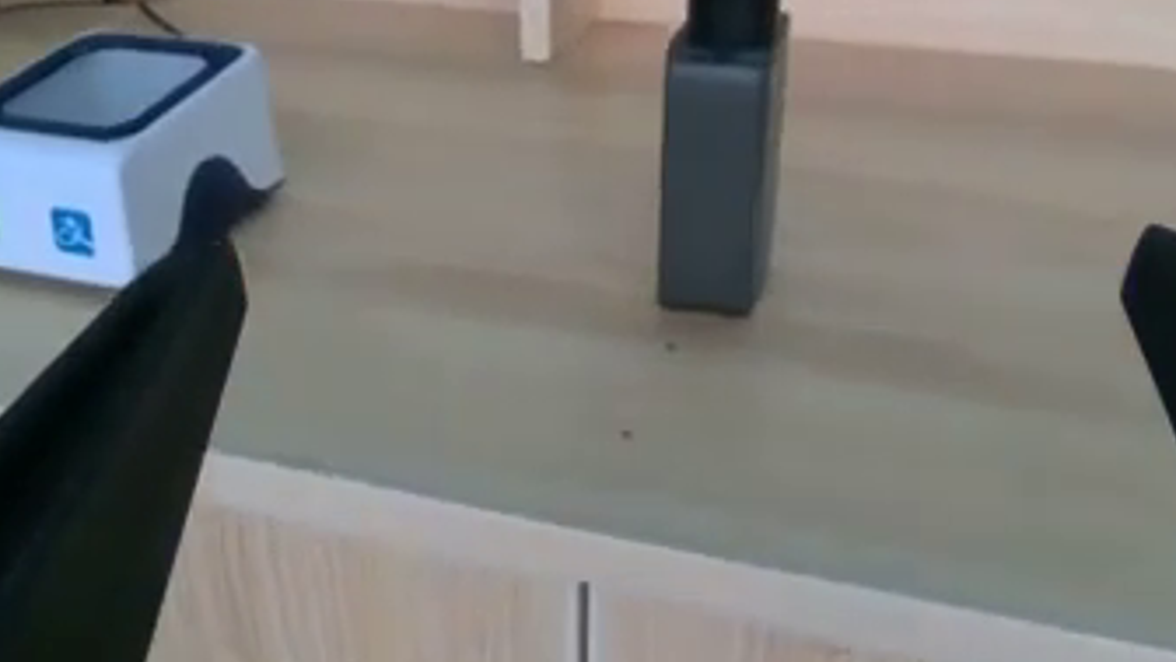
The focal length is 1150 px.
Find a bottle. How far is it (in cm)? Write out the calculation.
Position in the image: (719, 141)
Endpoints: (662, 110), (777, 119)
Span in the image = √((777 − 662)² + (119 − 110)²) = 115 px
Actual span ≈ 3.7 cm
Depth = focal length × actual span / span in the image = 1150 × 3.7 / 115 = 37.0 cm
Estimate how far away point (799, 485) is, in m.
0.328
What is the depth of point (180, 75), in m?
0.460
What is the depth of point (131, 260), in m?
0.410
